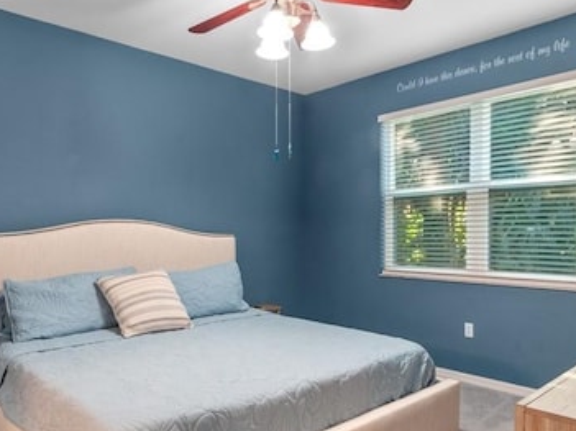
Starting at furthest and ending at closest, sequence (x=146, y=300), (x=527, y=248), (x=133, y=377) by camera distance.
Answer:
(x=527, y=248), (x=146, y=300), (x=133, y=377)

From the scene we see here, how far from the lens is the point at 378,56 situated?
3986 mm

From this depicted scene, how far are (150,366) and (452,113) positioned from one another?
2.98m

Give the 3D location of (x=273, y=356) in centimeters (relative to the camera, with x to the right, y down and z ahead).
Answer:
(-7, 67, 229)

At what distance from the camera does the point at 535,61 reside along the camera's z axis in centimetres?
344

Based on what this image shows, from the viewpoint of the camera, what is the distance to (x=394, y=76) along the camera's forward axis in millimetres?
4263

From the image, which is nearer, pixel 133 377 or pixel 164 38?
pixel 133 377

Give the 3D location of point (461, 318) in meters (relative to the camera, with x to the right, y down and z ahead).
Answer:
(1.32, 0.79, 3.72)

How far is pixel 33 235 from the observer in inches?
121

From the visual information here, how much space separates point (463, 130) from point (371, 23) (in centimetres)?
110

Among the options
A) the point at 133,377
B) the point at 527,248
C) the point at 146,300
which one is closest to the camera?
the point at 133,377

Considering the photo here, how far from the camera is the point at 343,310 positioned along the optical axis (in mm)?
4538

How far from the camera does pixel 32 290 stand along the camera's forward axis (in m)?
2.71

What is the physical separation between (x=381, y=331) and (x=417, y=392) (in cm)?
180

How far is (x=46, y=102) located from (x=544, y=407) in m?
3.33

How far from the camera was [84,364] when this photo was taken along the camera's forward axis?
2.15 metres

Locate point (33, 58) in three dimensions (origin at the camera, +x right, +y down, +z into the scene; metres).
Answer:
(-1.63, -0.99, 3.27)

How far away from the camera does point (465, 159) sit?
12.6ft

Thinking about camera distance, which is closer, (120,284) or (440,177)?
(120,284)

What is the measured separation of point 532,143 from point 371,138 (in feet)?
4.36

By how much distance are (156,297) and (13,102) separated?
154 cm

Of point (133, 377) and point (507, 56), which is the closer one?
point (133, 377)

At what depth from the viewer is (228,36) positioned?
3.58m
